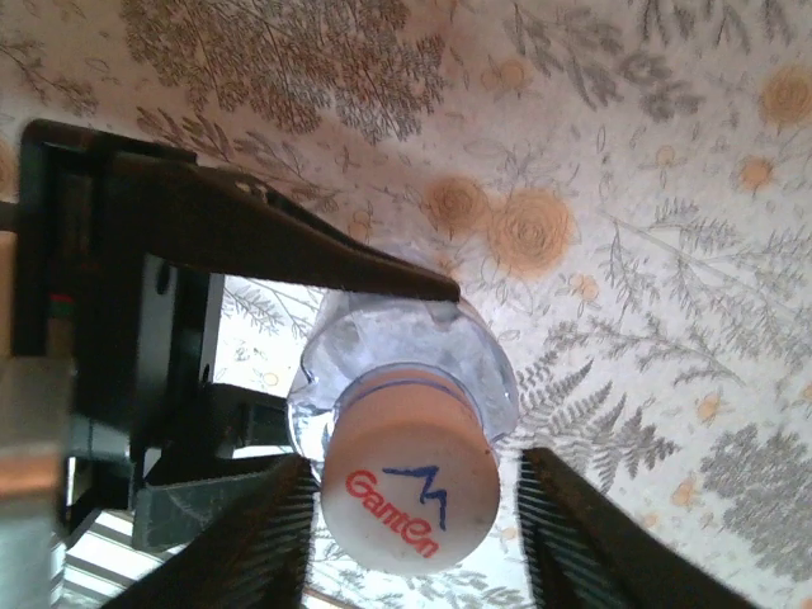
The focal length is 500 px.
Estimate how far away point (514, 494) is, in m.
0.301
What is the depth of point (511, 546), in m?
0.311
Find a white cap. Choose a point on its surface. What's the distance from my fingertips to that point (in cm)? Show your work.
Where the fingertips would meet: pixel (418, 474), depth ≈ 9.6 cm
White cap: pixel (409, 495), depth ≈ 8.4 cm
Ahead = object depth − fingertip depth = 8.4 − 9.6 = -1.2 cm
Right of the fingertips ≈ -0.2 cm
Down from the fingertips ≈ -0.1 cm
Total distance = √(ahead² + right² + down²) = √((-1.2)² + (-0.2)² + (-0.1)²) = 1.2 cm
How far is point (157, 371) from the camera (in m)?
0.122
